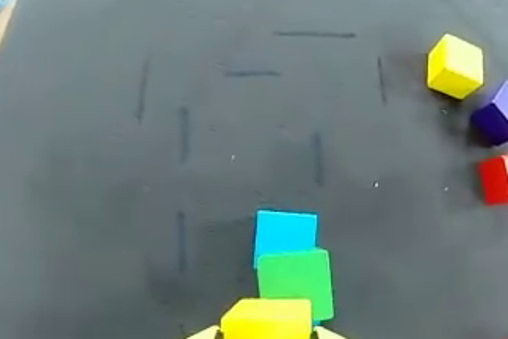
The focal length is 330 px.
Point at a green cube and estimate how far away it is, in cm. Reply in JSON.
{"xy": [290, 273], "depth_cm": 13.5}
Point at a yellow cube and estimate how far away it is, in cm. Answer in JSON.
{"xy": [455, 58], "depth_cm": 17.1}
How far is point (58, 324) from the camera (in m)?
0.192
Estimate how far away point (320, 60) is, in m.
0.205
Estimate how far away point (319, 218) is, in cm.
19.5
